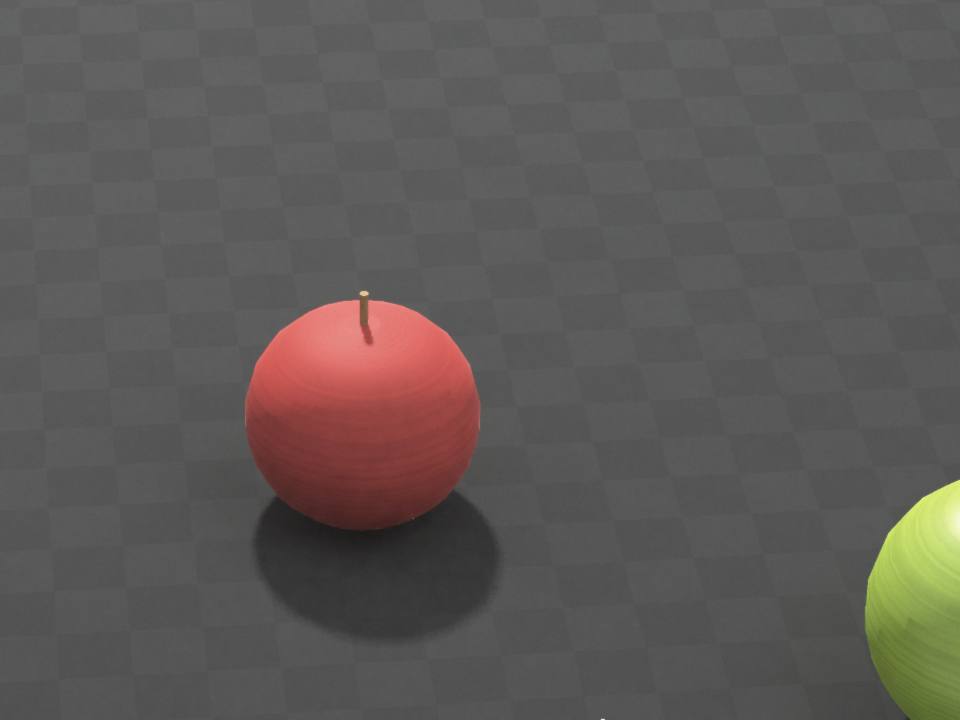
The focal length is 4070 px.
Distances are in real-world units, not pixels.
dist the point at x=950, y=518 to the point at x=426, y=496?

I'd say 16.3 centimeters.

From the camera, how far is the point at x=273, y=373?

It's roughly 115.3 centimeters from the lens.

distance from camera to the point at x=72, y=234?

Roughly 131.1 centimeters from the viewpoint.

